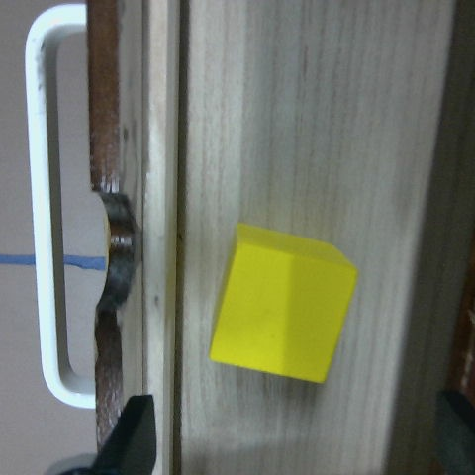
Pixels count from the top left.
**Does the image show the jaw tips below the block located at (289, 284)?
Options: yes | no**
yes

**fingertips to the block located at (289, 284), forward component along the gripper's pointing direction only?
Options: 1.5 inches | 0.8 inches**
0.8 inches

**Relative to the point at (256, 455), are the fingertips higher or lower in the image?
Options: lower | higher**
higher

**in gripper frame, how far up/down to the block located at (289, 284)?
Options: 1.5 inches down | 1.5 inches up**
1.5 inches up

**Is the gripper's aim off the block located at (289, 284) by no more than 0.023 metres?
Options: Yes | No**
No

